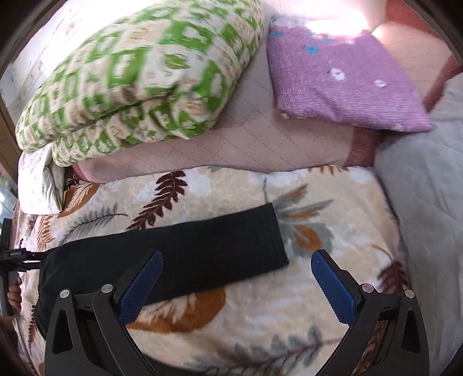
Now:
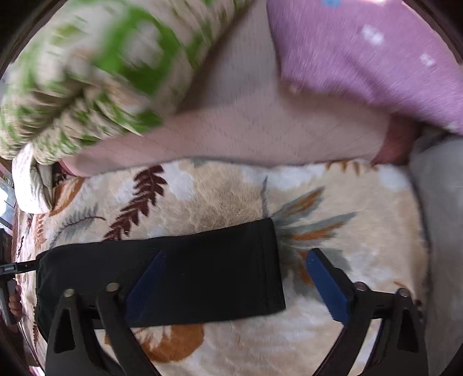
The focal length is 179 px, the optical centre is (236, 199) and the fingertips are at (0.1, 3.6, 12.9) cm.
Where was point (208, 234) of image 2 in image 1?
[224, 217]
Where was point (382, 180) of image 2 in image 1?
[352, 177]
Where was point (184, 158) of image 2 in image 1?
[201, 165]
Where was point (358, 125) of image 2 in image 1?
[330, 138]
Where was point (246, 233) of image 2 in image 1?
[253, 215]
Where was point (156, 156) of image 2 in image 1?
[177, 164]
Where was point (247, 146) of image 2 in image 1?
[251, 156]
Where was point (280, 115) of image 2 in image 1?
[275, 134]
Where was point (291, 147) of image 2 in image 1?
[282, 156]
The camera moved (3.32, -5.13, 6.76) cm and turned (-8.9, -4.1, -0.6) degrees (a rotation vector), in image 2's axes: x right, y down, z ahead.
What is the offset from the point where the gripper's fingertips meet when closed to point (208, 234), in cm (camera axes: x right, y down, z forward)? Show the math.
In image 1: (224, 217)
Lens distortion: small
Corrected for the turn = (224, 217) rotated by (8.9, 4.1, 0.6) degrees = (237, 189)
Parallax in y = 189 − 234 = -45 px
Pixels from centre = 189 − 199 = -10 px
Depth = (focal length × move down − pixels from centre × move ahead) / parallax = (179 × (-5.13) − (-10) × 6.76) / (-45) = (-918.27 − (-67.6)) / (-45) = -850.67 / (-45) = 18.9 cm
Right of the camera = (x − centre x) × depth / focal length = (208 − 236) × 18.9 / 179 = -3.0 cm
Down from the camera = (y − centre y) × depth / focal length = (234 − 199) × 18.9 / 179 = 3.7 cm
From the fingertips = (right, down, depth) − fingertips = (-3.0, 3.7, 18.9) − (0.1, 3.6, 12.9) = (-3.1, 0.1, 6.0) cm
Between the fingers? no
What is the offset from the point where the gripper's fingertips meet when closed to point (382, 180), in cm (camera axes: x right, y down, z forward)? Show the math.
In image 1: (352, 177)
Lens distortion: large, but it has little effect on this depth
Corrected for the turn = (352, 177) rotated by (8.9, 4.1, 0.6) degrees = (376, 147)
Parallax in y = 147 − 180 = -33 px
Pixels from centre = 147 − 199 = -52 px
Depth = (focal length × move down − pixels from centre × move ahead) / parallax = (179 × (-5.13) − (-52) × 6.76) / (-33) = (-918.27 − (-351.52)) / (-33) = -566.75 / (-33) = 17.2 cm
Right of the camera ≈ 18.8 cm
Down from the camera ≈ -2.3 cm
From the fingertips = (right, down, depth) − fingertips = (18.8, -2.3, 17.2) − (0.1, 3.6, 12.9) = (18.7, -5.9, 4.3) cm
Between the fingers? no
